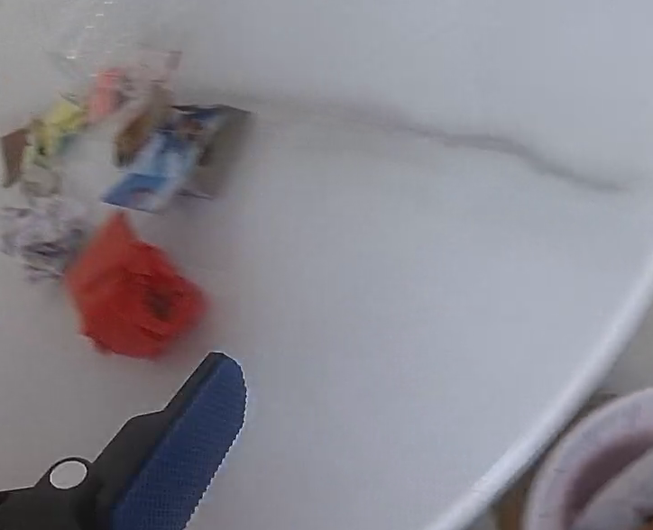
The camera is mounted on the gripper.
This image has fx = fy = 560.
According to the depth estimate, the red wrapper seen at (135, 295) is 11.0 inches from the camera.
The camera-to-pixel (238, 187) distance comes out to 13.2 inches.
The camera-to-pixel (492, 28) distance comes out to 12.4 inches.
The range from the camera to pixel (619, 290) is 9.0 inches.
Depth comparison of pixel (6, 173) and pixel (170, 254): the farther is pixel (6, 173).
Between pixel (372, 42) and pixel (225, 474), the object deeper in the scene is pixel (372, 42).
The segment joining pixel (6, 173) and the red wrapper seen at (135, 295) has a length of 11.1 inches.
